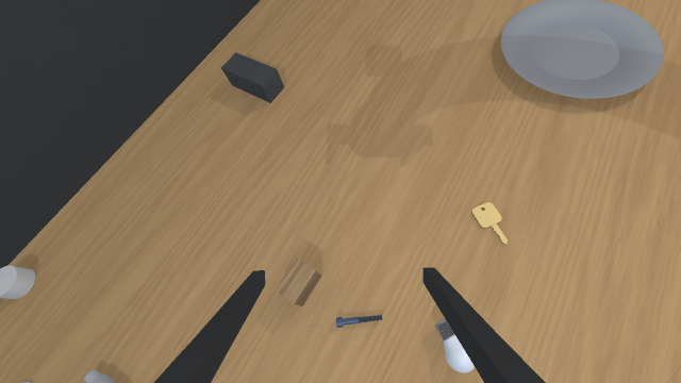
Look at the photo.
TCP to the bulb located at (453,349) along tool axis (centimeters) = 9.3
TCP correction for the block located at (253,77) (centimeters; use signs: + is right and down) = [-12.0, -16.1]
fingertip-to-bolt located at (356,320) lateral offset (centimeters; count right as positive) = +1.4
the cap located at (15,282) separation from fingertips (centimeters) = 43.0
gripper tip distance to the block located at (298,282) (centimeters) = 15.3
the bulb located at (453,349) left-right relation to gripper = right
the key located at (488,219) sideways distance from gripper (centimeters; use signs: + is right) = +15.2
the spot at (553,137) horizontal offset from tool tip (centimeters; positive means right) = +24.1
